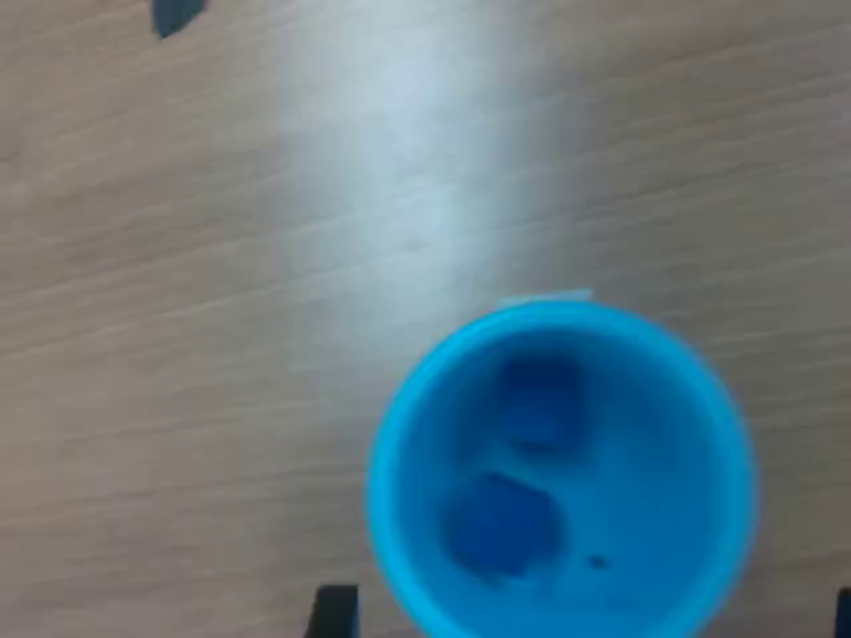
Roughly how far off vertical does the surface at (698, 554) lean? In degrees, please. 9
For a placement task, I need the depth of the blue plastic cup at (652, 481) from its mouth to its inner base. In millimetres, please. 73
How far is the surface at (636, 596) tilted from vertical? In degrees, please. 4
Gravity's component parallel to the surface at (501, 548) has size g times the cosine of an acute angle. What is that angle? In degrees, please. 78
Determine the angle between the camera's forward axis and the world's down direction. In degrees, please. 12
